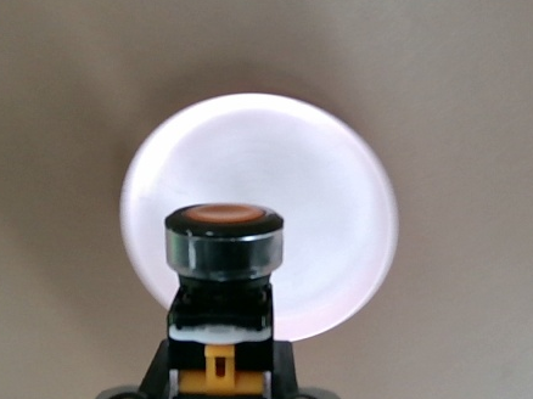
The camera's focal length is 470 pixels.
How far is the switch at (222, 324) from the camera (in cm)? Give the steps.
True size ≈ 2.9 cm
Endpoints: (168, 324), (273, 324)
Size in pixels = 273 − 168 = 105 px
Depth = focal length × true size / size in pixels = 470 × 2.9 / 105 = 13.0 cm
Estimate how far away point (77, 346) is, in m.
0.399
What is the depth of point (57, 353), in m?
0.405
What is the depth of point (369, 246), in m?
0.321
